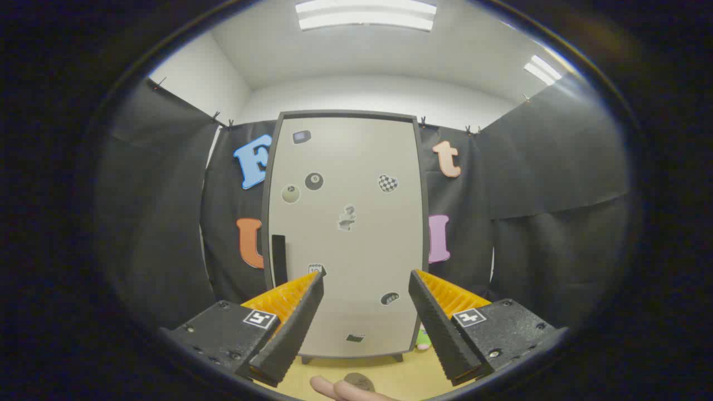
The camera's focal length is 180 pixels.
the depth at the tall light-grey shoe cabinet at 345,233, in centimeters? Answer in a sentence.
Measured from the camera, the tall light-grey shoe cabinet at 345,233 is 39.9 cm away.
the depth at the surface at 356,131, in centimeters? Answer in a sentence.
Judging by eye, the surface at 356,131 is 44.1 cm from the camera.
How much is the distance from the surface at 480,244 to the tall light-grey shoe cabinet at 345,233, in centimeters? Answer in a sentence.
The real-world distance between the surface at 480,244 and the tall light-grey shoe cabinet at 345,233 is approximately 104.3 cm.
What's the range from the camera to the surface at 480,244, in centimeters? Answer in a sentence.
The camera is separated from the surface at 480,244 by 100.8 cm.
Depth to the surface at 252,106, please. [centimeters] Answer in a sentence.
Along the camera's viewing axis, the surface at 252,106 is 144.8 cm out.
How far away does the surface at 261,191 sit from the point where this was shot, in centimeters? Answer in a sentence.
The range from the camera to the surface at 261,191 is 87.0 cm.
Does the surface at 233,192 lie beyond 70 cm of the camera?
Yep.
